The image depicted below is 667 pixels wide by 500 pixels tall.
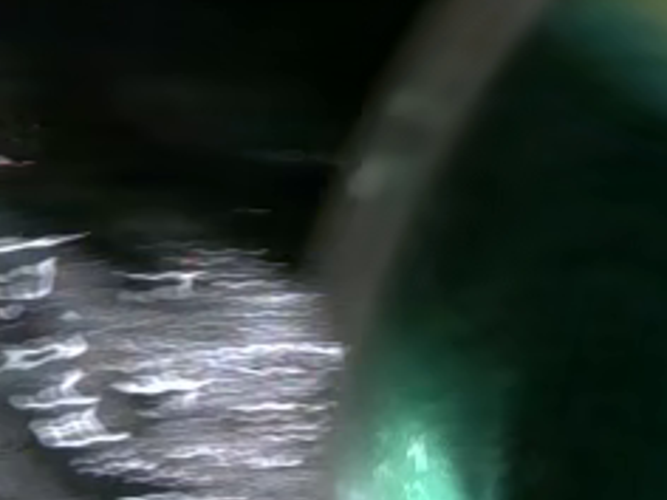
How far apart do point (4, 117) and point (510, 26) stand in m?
0.05

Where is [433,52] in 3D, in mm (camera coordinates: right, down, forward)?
(11, -21, 96)

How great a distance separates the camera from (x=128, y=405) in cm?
11.3

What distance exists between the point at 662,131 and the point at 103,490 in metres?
0.08

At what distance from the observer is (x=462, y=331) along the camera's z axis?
4.19 inches

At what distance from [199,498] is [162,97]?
5.1 cm

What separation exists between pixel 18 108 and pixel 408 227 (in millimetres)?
40

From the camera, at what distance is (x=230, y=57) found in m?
0.10

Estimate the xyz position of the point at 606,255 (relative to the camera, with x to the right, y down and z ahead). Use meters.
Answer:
(0.031, 0.001, 0.101)

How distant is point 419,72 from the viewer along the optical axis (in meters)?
0.10

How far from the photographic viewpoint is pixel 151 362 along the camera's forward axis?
0.11 meters

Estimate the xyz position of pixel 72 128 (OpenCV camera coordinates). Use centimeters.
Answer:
(-2.4, -1.2, 9.7)

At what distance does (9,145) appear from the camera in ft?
0.32

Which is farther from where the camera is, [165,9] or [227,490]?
[227,490]

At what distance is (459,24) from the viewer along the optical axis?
94mm

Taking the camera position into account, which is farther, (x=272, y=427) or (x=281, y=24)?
(x=272, y=427)

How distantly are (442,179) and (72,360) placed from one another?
0.150ft

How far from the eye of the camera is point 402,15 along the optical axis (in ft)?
0.31

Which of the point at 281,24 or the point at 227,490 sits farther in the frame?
the point at 227,490

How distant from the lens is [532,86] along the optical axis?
96 millimetres
